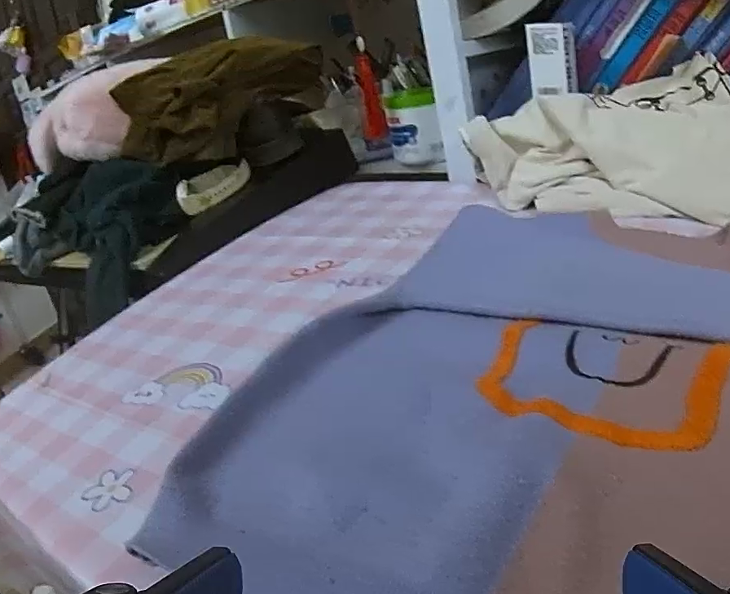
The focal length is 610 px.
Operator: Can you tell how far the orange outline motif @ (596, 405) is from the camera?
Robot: 290 millimetres
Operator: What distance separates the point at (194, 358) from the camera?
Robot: 453 millimetres
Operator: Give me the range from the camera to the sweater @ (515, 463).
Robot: 266 millimetres
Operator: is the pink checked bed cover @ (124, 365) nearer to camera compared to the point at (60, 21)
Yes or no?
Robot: yes
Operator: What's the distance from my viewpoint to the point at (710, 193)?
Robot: 488 millimetres
